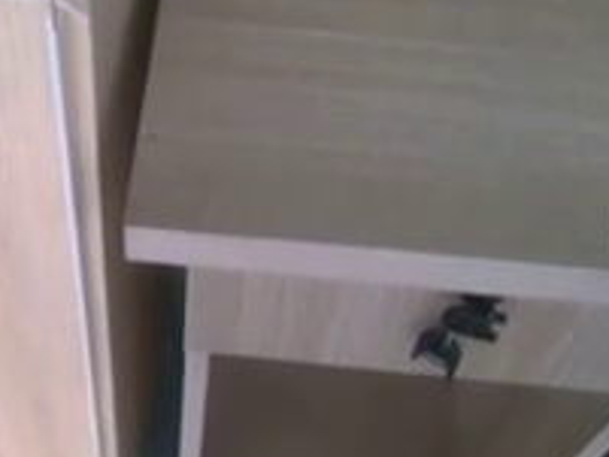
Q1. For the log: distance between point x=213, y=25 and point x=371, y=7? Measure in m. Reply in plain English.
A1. A string stretched from point x=213, y=25 to point x=371, y=7 would measure 0.086 metres.

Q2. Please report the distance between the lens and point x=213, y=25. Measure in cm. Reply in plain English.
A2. From where the picture was taken, point x=213, y=25 is about 52.5 centimetres away.

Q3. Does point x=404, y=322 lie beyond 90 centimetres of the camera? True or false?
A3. False.

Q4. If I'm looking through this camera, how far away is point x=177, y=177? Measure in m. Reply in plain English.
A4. Point x=177, y=177 is at a depth of 0.467 metres.

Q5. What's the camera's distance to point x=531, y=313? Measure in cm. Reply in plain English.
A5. Relative to the camera, point x=531, y=313 sits at a depth of 52.8 centimetres.

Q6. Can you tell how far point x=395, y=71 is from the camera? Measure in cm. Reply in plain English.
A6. The range from the camera to point x=395, y=71 is 52.4 centimetres.

